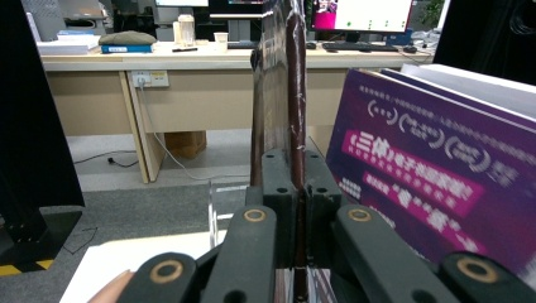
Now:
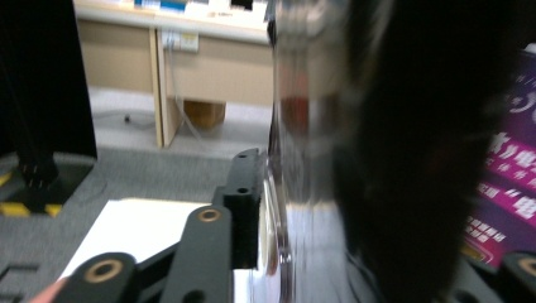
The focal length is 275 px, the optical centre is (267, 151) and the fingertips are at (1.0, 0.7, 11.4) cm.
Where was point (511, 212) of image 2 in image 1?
[398, 204]
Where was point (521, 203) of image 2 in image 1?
[402, 196]
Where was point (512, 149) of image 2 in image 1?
[392, 153]
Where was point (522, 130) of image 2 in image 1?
[395, 137]
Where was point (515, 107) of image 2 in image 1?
[388, 120]
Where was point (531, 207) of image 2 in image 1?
[408, 199]
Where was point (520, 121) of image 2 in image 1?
[393, 131]
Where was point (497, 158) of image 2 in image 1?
[385, 160]
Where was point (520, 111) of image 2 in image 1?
[392, 123]
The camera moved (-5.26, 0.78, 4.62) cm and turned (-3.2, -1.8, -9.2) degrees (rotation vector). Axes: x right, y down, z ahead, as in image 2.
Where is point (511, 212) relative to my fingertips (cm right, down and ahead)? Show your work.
Same point in image 1: (398, 204)
Lens distortion: small
Corrected for the turn = (398, 204) rotated by (3.2, 1.8, 9.2) degrees = (398, 210)
Disparity in x = 398 - 511 = -113 px
Pixels from centre = 398 - 267 = 131 px
Depth = (focal length · move right - pixels from centre · move ahead) / disparity = (275 · (-5.26) - 131 · 4.62) / (-113) = (-1446.5 - 605.22) / (-113) = -2051.72 / (-113) = 18.2 cm
Right of the camera ≈ 16.3 cm
Down from the camera ≈ 4.1 cm
From the fingertips = (right, down, depth) - fingertips = (16.3, 4.1, 18.2) - (1.0, 0.7, 11.4) = (15.3, 3.4, 6.8) cm
Between the fingers? no
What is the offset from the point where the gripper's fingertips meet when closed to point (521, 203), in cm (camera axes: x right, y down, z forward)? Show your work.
Same point in image 1: (402, 196)
Lens distortion: small
Corrected for the turn = (402, 196) rotated by (3.2, 1.8, 9.2) degrees = (404, 203)
Disparity in x = 404 - 521 = -117 px
Pixels from centre = 404 - 267 = 137 px
Depth = (focal length · move right - pixels from centre · move ahead) / disparity = (275 · (-5.26) - 137 · 4.62) / (-117) = (-1446.5 - 632.94) / (-117) = -2079.44 / (-117) = 17.8 cm
Right of the camera ≈ 16.6 cm
Down from the camera ≈ 3.4 cm
From the fingertips = (right, down, depth) - fingertips = (16.6, 3.4, 17.8) - (1.0, 0.7, 11.4) = (15.6, 2.7, 6.4) cm
Between the fingers? no
